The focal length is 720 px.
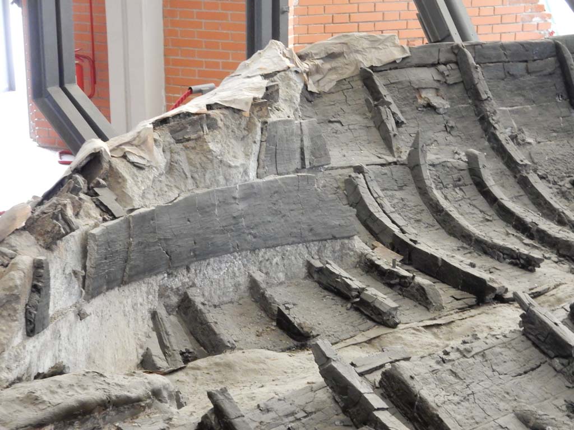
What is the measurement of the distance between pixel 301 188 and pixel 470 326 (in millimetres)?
1193

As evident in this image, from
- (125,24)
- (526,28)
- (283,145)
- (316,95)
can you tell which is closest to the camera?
(283,145)

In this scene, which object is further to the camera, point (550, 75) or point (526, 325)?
point (550, 75)

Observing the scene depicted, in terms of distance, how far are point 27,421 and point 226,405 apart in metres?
0.63

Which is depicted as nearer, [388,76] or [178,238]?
[178,238]

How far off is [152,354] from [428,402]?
1.35m

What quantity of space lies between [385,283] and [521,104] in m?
2.58

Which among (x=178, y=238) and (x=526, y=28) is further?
(x=526, y=28)

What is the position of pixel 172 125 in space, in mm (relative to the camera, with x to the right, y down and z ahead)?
(-607, -476, 3824)

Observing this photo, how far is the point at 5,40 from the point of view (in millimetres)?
10781

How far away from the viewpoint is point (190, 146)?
383 cm

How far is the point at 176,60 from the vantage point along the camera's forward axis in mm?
9539

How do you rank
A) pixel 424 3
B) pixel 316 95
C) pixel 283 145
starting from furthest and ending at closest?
pixel 424 3, pixel 316 95, pixel 283 145

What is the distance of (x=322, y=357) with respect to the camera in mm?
2658

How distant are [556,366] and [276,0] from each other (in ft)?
16.0

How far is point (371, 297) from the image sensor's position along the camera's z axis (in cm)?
369

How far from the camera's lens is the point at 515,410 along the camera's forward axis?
2611 millimetres

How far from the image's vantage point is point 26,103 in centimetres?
1140

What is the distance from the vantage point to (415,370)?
265 centimetres

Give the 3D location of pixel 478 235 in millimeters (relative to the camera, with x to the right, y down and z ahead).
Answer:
(1200, 131, 4492)

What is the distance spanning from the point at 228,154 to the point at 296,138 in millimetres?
534

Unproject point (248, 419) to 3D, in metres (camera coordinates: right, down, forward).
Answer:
(-0.13, 0.70, 2.46)

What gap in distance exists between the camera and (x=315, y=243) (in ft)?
13.7
